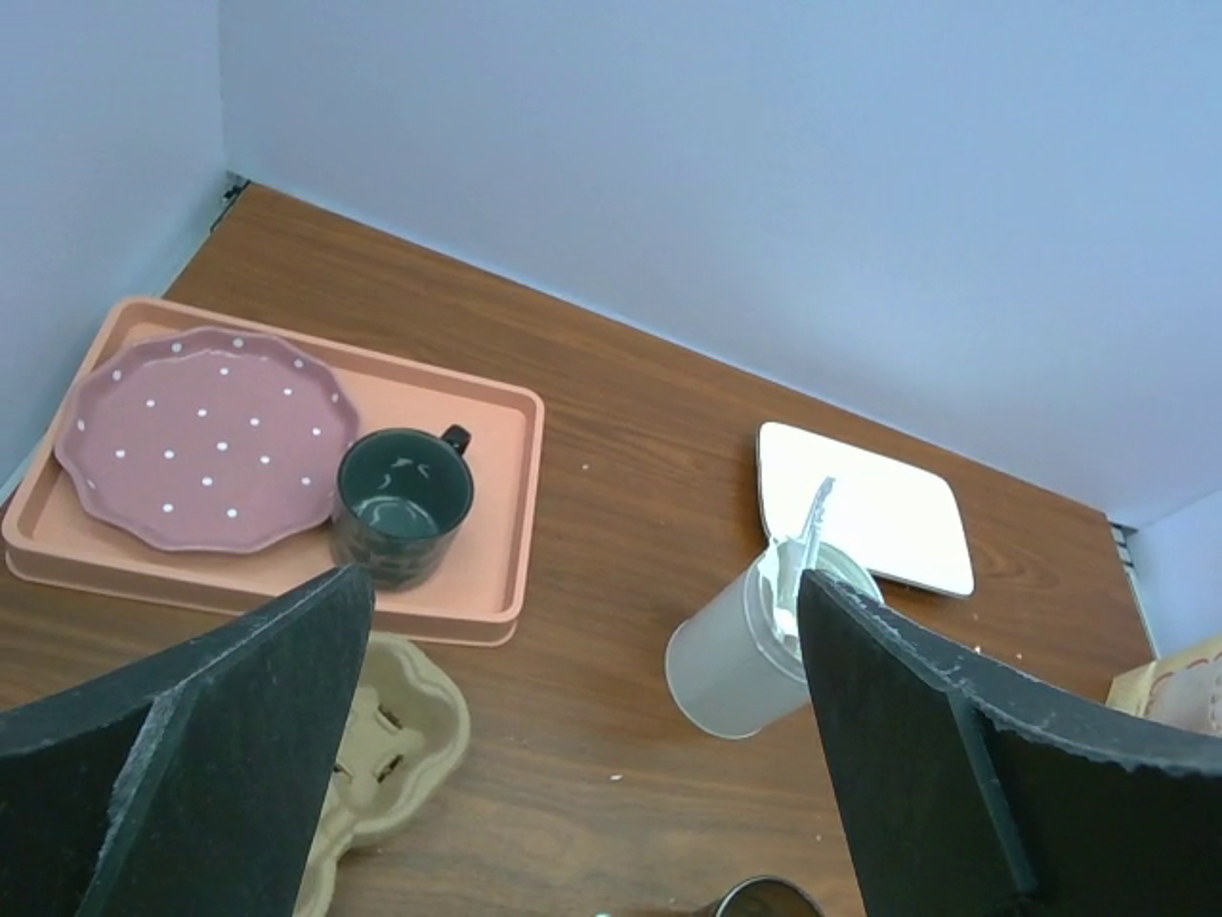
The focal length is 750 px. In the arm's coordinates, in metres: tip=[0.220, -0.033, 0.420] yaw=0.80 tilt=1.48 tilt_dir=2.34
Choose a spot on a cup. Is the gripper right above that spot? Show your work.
Cup: pixel (405, 486)
Where the gripper would land: (370, 870)
Gap right in the picture ≈ -0.028 m, ignoring height (the point only appears right of the landing spot because of the viewpoint)
Gap up in the picture ≈ 0.237 m
Picture right, in the arm's axes = (cos(yaw), sin(yaw)) = (cos(0.80), sin(0.80)) = (0.697, 0.717)
Picture up, in the arm's axes = (-sin(yaw), cos(yaw)) = (-0.717, 0.697)
Move = gap right × picture right + gap up × picture up = -0.028 × (0.697, 0.717) + 0.237 × (-0.717, 0.697) = (-0.189, 0.145) m
Target = tip + move = (0.220, -0.033) + (-0.189, 0.145) = (0.031, 0.112) m
Length of the move = √((-0.189)² + 0.145²) = 0.238 m
Lined up (within 0.02 m)? 0.238 ≥ 0.02, so no
